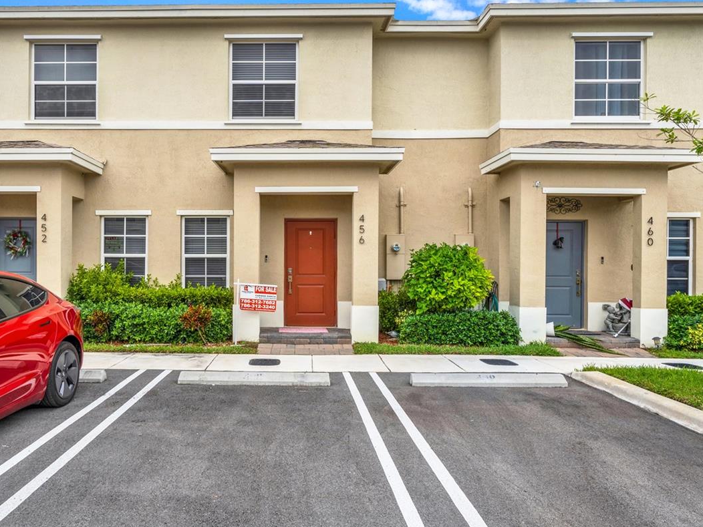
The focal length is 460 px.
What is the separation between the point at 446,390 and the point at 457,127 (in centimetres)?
685

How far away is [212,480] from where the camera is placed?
3437 mm

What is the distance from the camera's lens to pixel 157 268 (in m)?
9.54

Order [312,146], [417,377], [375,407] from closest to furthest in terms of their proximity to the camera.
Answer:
[375,407]
[417,377]
[312,146]

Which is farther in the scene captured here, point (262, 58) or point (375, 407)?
point (262, 58)

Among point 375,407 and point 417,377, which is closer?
point 375,407

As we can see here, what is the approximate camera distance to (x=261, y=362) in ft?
23.6

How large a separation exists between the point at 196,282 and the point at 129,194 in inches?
96.5

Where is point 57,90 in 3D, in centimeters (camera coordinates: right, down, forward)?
(-661, -390, 948)

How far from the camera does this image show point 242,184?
28.6 feet

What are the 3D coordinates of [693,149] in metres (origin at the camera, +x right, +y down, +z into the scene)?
(4.06, -1.37, 6.21)

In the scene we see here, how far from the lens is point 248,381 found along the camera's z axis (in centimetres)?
611

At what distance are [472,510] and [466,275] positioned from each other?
6058 millimetres

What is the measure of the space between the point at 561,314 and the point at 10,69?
43.8 feet

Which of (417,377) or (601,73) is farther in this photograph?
(601,73)

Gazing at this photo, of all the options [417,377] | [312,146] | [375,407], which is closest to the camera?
[375,407]

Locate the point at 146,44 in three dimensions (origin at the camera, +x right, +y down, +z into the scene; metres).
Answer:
(-4.58, -4.87, 9.67)

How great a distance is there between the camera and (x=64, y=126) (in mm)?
9393

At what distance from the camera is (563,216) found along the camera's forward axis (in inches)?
425

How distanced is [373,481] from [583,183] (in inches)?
313

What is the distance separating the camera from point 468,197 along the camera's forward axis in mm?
10812

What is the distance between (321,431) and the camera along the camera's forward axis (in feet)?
15.0

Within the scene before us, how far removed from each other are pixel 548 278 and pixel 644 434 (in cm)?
606
